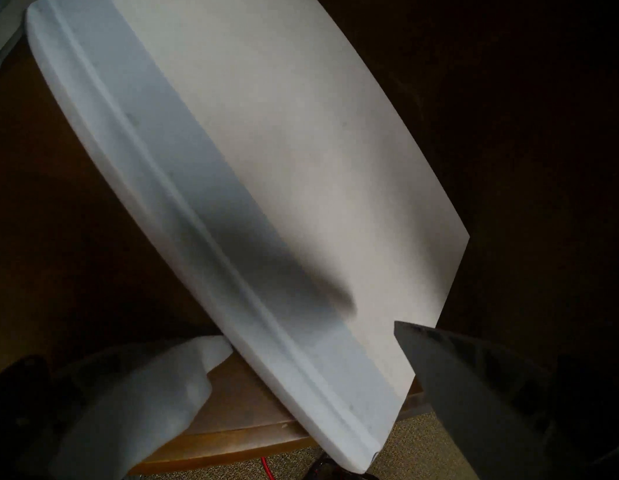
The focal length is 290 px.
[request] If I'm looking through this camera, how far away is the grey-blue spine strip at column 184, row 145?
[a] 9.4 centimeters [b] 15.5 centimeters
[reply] [a] 9.4 centimeters
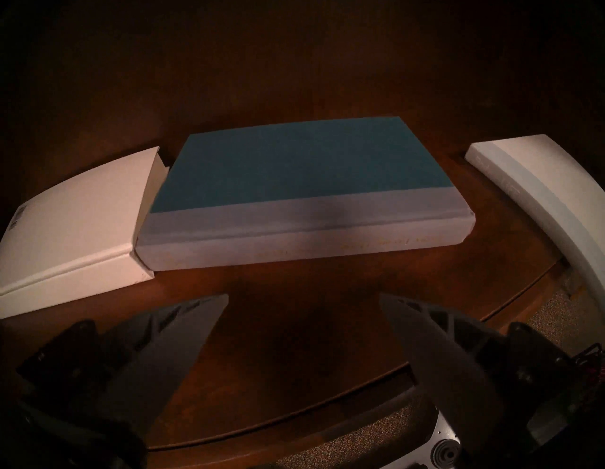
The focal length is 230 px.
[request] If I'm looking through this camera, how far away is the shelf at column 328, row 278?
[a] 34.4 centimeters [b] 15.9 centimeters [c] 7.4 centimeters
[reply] [b] 15.9 centimeters
